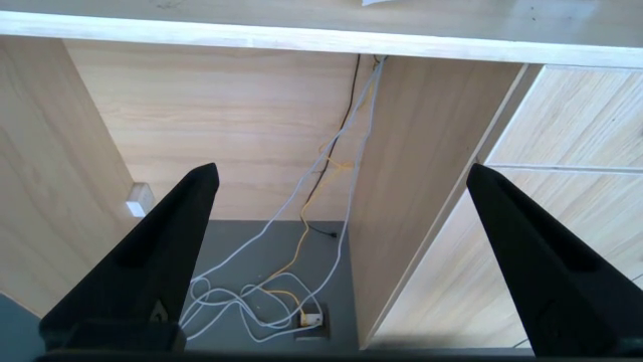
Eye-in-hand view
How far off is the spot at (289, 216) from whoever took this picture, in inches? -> Maybe 51.0 in.
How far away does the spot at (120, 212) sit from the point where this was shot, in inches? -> Roughly 41.3 in from the viewpoint.
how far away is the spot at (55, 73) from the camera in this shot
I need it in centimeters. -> It's roughly 77.0 cm from the lens.
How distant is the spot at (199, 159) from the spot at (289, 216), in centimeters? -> Roughly 40.0 cm.
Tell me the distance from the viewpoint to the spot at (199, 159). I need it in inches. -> Somewhere near 42.5 in.
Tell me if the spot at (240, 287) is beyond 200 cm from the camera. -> no
